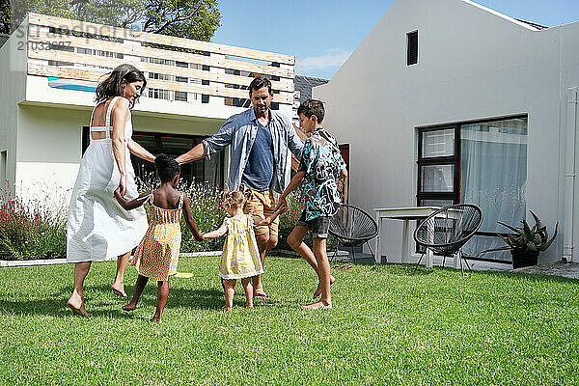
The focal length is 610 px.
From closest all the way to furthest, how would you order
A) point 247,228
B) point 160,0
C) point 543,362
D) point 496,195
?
1. point 543,362
2. point 247,228
3. point 496,195
4. point 160,0

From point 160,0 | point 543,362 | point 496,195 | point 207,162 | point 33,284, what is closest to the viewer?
point 543,362

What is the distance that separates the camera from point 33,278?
732cm

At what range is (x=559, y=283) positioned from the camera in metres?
7.21

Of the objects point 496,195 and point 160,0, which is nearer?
point 496,195

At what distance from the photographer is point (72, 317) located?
507cm

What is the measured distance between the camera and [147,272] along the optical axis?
500 cm

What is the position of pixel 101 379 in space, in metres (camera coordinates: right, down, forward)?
(-1.08, 1.08, 3.54)

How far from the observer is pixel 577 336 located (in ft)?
15.3

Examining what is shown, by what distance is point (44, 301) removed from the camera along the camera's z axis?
19.0 ft

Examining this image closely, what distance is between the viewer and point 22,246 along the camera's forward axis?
9258mm

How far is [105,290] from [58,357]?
2540mm

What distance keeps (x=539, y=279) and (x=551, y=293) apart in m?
1.13

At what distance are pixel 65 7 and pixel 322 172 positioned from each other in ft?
84.6

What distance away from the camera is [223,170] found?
13531mm

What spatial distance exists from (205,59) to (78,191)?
754cm

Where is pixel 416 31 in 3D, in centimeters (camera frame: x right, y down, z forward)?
(254, -324, 1227)

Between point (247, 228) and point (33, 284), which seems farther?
point (33, 284)

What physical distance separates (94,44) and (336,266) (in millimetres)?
6028

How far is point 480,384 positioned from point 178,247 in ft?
8.68

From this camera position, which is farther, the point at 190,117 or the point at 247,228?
the point at 190,117

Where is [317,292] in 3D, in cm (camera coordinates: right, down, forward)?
(28, 100, 614)

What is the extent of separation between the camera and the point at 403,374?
3713 millimetres
